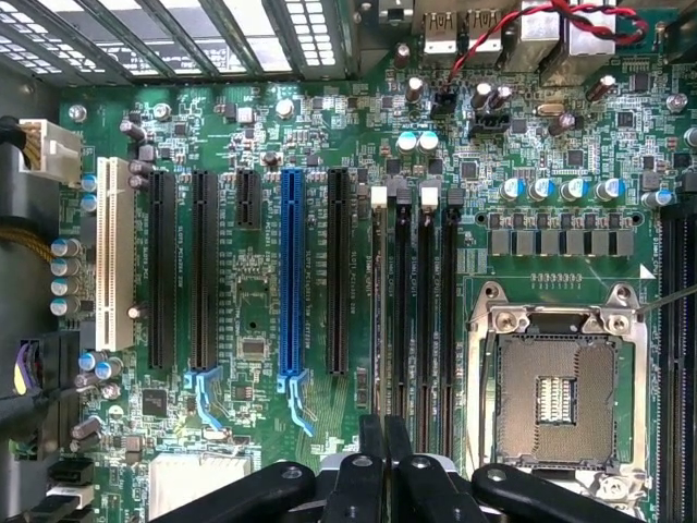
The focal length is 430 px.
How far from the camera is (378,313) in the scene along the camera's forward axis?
0.190m

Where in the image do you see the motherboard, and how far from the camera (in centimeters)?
(267, 272), 19.8 centimeters

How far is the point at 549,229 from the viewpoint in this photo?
0.186 meters

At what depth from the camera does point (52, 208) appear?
204 millimetres

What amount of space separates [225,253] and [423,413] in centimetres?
11.5

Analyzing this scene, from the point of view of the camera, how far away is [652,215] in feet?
0.604

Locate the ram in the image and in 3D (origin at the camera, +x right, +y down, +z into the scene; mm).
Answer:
(379, 316), at (14, 22, 190)

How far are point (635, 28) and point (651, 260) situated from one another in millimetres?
98

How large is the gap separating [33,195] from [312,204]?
5.10 inches

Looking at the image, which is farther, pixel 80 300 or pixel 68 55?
pixel 80 300

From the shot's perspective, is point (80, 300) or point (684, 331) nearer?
point (684, 331)

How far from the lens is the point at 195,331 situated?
0.632 ft

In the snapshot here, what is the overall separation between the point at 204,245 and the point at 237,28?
3.54 inches

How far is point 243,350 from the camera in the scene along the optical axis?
0.652 ft

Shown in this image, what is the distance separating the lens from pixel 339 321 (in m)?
0.190

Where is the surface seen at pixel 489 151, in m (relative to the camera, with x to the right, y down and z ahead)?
(0.063, -0.051, 0.190)

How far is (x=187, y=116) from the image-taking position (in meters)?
0.200

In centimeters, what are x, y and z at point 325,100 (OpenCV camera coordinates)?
(-1.0, -7.6, 19.6)
